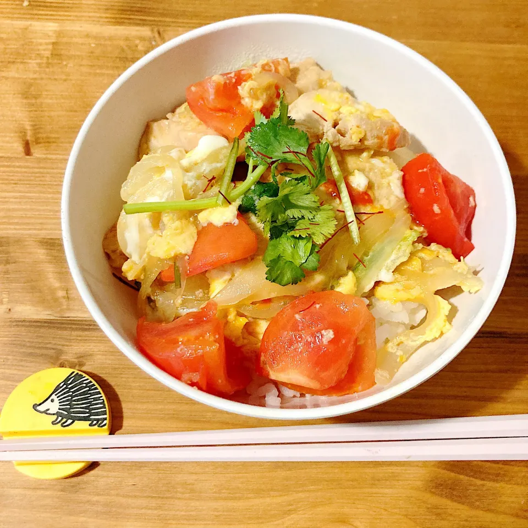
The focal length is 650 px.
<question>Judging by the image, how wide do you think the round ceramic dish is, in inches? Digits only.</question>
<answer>6.7</answer>
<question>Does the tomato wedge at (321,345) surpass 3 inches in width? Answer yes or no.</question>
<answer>no</answer>
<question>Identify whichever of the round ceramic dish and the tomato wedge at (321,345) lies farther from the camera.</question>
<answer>round ceramic dish</answer>
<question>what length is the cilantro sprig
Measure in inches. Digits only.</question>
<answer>2.6</answer>
